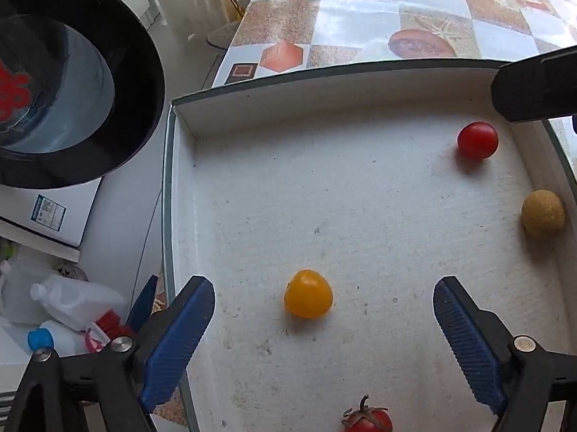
Q: which of the tray seen at (333, 171) and the yellow tomato seen at (308, 296) does the camera see from farther away
A: tray
Q: Does the yellow tomato seen at (308, 296) surpass 3.2cm in width?
A: No
